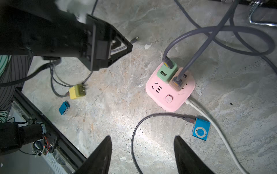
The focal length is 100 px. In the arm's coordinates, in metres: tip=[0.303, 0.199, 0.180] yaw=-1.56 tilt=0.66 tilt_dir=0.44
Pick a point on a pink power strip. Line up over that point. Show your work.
Pink power strip: pixel (169, 93)
Where the gripper would land: (161, 115)
Gap right in the image ≈ 0.022 m
Gap up in the image ≈ 0.053 m
Image right, in the arm's axes = (cos(yaw), sin(yaw)) = (cos(-1.56), sin(-1.56)) = (0.011, -1.000)
Image up, in the arm's axes = (-sin(yaw), cos(yaw)) = (1.000, 0.011)
Move = gap right × image right + gap up × image up = 0.022 × (0.011, -1.000) + 0.053 × (1.000, 0.011) = (0.053, -0.021) m
Goal = tip + move = (0.303, 0.199) + (0.053, -0.021) = (0.356, 0.178) m
Length of the move = √(0.053² + (-0.021)²) = 0.057 m
Lined up before moving (within 0.02 m)? 0.057 ≥ 0.02, so no
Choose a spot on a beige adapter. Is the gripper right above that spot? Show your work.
Beige adapter: pixel (174, 84)
Where the gripper would land: (161, 115)
Gap right in the image ≈ 0.033 m
Gap up in the image ≈ 0.065 m
Image right, in the arm's axes = (cos(yaw), sin(yaw)) = (cos(-1.56), sin(-1.56)) = (0.011, -1.000)
Image up, in the arm's axes = (-sin(yaw), cos(yaw)) = (1.000, 0.011)
Move = gap right × image right + gap up × image up = 0.033 × (0.011, -1.000) + 0.065 × (1.000, 0.011) = (0.065, -0.032) m
Goal = tip + move = (0.303, 0.199) + (0.065, -0.032) = (0.368, 0.167) m
Length of the move = √(0.065² + (-0.032)²) = 0.072 m
Lined up (within 0.02 m)? 0.072 ≥ 0.02, so no
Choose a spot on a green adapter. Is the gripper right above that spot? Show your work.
Green adapter: pixel (166, 72)
Where the gripper would land: (161, 115)
Gap right in the image ≈ 0.019 m
Gap up in the image ≈ 0.089 m
Image right, in the arm's axes = (cos(yaw), sin(yaw)) = (cos(-1.56), sin(-1.56)) = (0.011, -1.000)
Image up, in the arm's axes = (-sin(yaw), cos(yaw)) = (1.000, 0.011)
Move = gap right × image right + gap up × image up = 0.019 × (0.011, -1.000) + 0.089 × (1.000, 0.011) = (0.089, -0.018) m
Goal = tip + move = (0.303, 0.199) + (0.089, -0.018) = (0.392, 0.181) m
Length of the move = √(0.089² + (-0.018)²) = 0.091 m
Lined up (within 0.02 m)? 0.091 ≥ 0.02, so no
